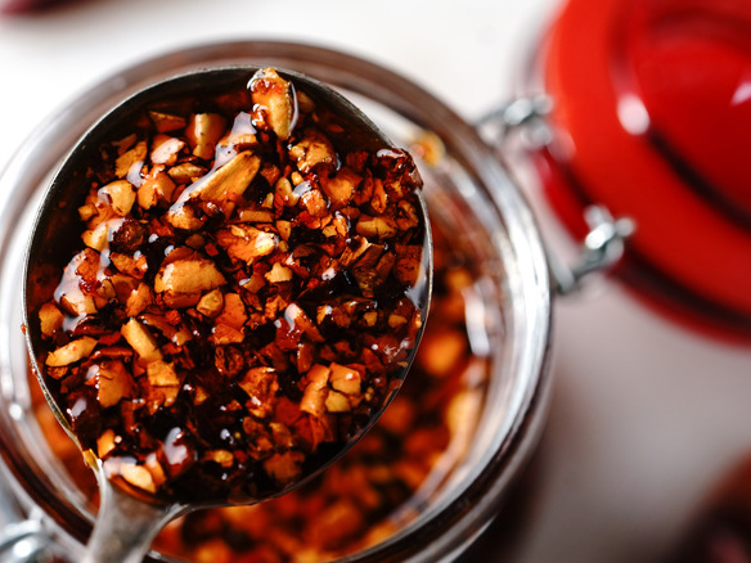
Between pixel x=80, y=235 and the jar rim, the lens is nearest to pixel x=80, y=235.
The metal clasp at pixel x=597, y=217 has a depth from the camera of 23 cm.
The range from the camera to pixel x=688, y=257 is 24 cm.
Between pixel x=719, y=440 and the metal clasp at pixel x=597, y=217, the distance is 6 cm.
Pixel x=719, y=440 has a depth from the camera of 26 cm.
